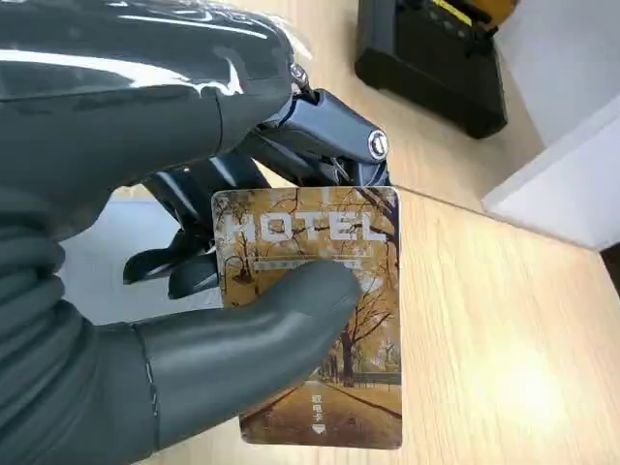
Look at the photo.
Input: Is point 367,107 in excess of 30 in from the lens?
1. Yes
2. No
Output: 2.
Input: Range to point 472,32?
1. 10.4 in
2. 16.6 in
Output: 2.
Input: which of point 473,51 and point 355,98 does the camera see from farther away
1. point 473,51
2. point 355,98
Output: 1.
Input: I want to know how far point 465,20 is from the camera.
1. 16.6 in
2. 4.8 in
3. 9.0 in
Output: 1.
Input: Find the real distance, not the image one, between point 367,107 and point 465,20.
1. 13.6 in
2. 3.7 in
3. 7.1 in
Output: 3.
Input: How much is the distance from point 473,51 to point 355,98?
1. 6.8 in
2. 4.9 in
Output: 1.
